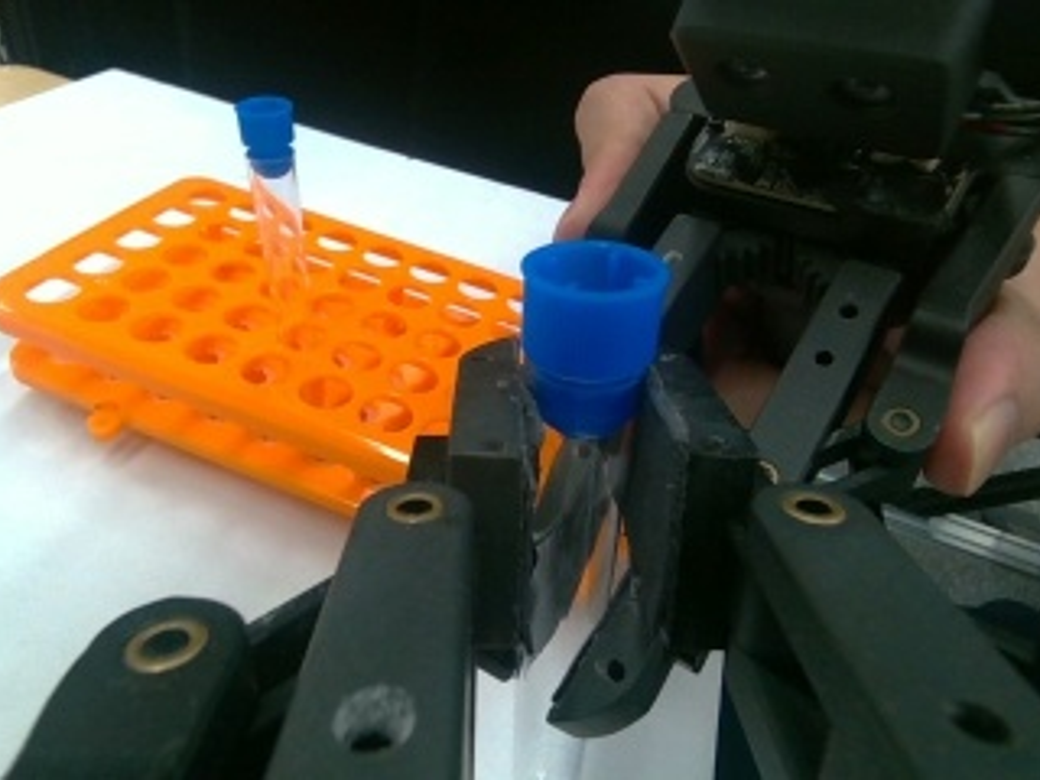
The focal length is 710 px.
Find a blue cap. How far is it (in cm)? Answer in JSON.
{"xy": [580, 391], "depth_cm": 9.3}
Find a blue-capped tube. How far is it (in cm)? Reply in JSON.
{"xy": [264, 112], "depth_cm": 20.3}
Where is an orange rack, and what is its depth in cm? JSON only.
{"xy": [284, 381], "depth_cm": 23.9}
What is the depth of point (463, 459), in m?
0.077
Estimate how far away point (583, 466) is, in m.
0.095
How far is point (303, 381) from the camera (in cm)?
23.8
